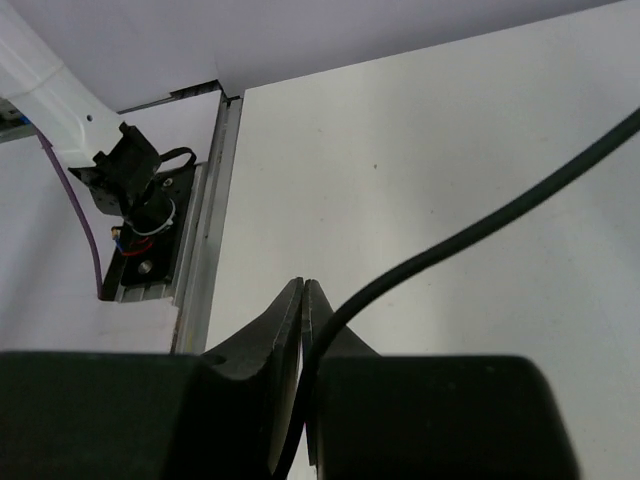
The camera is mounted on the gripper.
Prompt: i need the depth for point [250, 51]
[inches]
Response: Estimated at 26.5 inches.

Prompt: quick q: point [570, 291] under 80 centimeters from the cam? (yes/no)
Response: Yes

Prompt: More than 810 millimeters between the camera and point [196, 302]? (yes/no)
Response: No

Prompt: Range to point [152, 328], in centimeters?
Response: I'd estimate 45.3 centimeters.

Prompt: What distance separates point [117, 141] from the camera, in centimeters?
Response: It's roughly 42.5 centimeters from the lens.

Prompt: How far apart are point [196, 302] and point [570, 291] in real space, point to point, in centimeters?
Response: Close to 39.8 centimeters.

